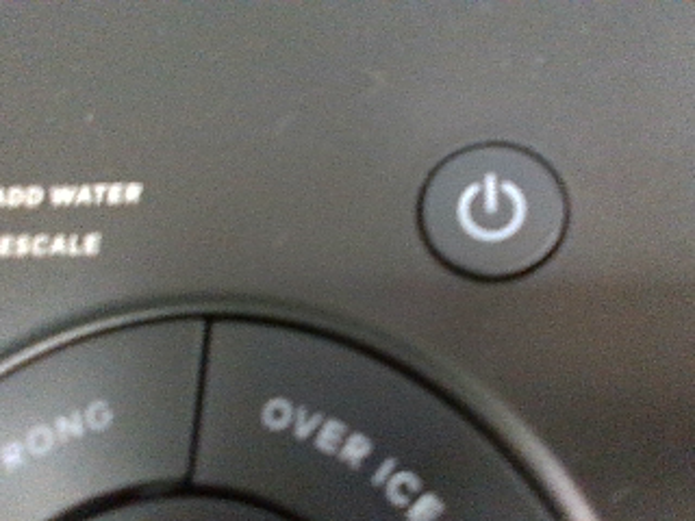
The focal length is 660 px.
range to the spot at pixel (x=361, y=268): 5.6 cm
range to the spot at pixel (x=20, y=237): 6.1 cm
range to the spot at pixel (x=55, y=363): 5.6 cm
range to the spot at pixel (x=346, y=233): 5.7 cm
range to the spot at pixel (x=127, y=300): 5.7 cm
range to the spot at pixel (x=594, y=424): 5.0 cm
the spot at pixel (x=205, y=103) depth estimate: 6.2 cm
